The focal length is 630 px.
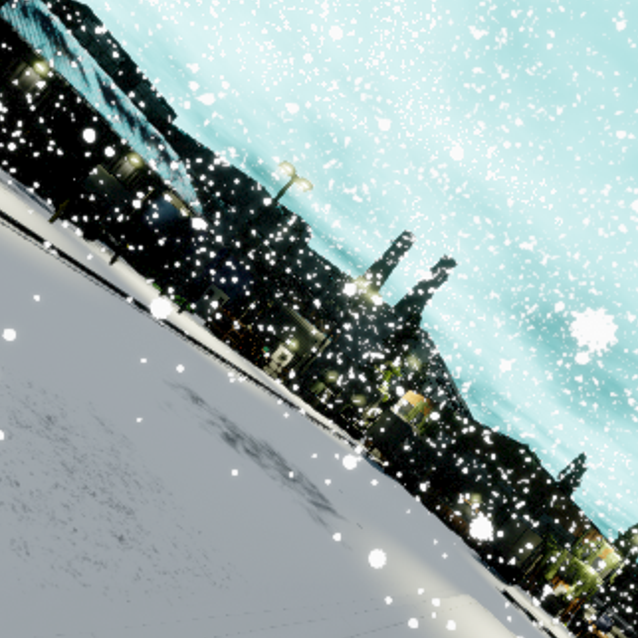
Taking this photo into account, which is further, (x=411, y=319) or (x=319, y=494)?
(x=411, y=319)

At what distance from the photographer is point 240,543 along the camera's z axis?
9346 mm

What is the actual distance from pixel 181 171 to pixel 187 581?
42.6 meters

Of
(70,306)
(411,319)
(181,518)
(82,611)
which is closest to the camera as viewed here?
(82,611)

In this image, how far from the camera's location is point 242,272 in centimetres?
4925

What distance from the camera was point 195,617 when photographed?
247 inches

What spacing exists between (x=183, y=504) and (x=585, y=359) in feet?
19.4

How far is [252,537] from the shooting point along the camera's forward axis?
1004 cm

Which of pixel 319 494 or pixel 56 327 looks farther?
pixel 319 494

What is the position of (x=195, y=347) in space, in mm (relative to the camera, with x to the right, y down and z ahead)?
(-5621, 1322, 28146)

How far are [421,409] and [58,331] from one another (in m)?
55.9

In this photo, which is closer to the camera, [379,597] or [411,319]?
[379,597]

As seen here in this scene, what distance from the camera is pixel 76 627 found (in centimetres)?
470

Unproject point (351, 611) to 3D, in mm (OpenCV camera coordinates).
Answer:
(510, 4817, 10316)

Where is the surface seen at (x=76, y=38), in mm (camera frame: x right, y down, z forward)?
(-15690, -17937, 40590)

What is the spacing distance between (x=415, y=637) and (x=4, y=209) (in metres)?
16.8

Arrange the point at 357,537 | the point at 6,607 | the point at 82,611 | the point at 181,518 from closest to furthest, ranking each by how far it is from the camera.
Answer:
the point at 6,607 → the point at 82,611 → the point at 181,518 → the point at 357,537

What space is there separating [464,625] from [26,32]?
31.3 meters

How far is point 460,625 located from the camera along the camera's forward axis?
15.6 m

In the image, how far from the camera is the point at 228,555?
851 centimetres

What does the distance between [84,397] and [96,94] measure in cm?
3095

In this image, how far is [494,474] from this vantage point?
199ft

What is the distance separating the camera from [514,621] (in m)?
28.1
